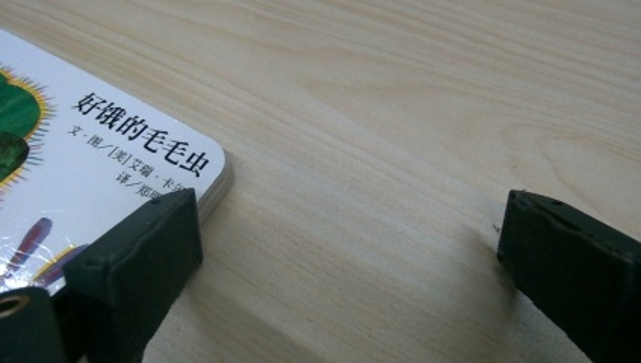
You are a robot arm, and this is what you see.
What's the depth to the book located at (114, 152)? ~3.9 in
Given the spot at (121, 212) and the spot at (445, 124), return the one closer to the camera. The spot at (121, 212)
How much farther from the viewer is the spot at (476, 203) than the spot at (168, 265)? ~1.5 in
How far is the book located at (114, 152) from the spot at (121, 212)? ~0.8 in
